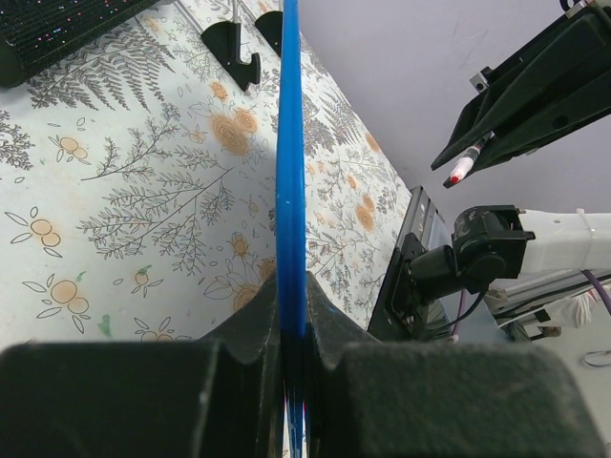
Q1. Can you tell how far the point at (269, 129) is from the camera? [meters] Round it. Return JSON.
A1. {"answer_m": 0.41}

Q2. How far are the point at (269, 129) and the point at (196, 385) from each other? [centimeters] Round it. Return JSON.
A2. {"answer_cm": 40}

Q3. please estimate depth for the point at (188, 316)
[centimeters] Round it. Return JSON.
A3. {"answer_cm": 23}

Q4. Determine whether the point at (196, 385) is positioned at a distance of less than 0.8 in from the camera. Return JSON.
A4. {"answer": false}

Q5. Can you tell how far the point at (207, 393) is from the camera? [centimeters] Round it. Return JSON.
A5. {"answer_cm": 4}

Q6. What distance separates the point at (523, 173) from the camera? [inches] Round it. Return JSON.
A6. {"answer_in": 26}

